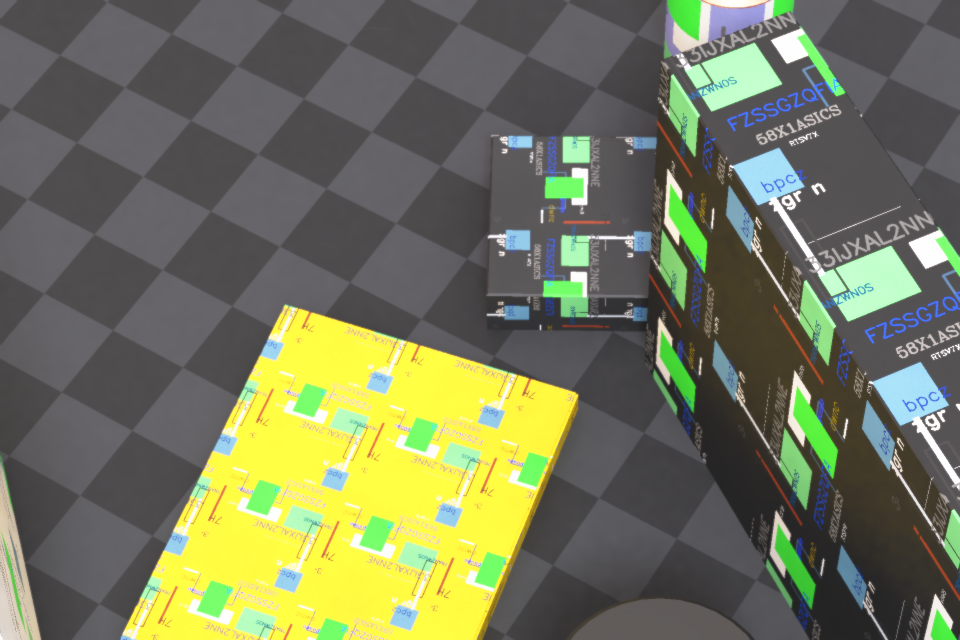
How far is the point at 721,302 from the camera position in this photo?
108.6 centimetres

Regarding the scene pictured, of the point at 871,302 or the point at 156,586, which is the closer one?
the point at 871,302

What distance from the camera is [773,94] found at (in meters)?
1.03

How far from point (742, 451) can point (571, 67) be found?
9.91 inches

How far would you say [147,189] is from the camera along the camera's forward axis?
1.27 meters

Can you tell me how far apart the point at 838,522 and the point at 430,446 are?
202 mm

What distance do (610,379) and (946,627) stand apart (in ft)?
0.87

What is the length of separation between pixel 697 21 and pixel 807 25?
0.16 metres

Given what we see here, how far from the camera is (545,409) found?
1191mm

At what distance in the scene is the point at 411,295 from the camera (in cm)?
123.9

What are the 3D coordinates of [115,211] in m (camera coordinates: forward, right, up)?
(1.268, -0.163, 0.048)

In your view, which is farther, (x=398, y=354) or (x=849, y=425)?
(x=398, y=354)

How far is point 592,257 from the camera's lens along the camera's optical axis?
47.84 inches

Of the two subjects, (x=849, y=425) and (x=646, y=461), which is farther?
(x=646, y=461)

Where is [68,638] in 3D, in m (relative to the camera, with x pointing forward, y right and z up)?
(1.149, -0.166, -0.129)

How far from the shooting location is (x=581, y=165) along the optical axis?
1.24 metres

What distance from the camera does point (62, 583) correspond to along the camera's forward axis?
1.16 m
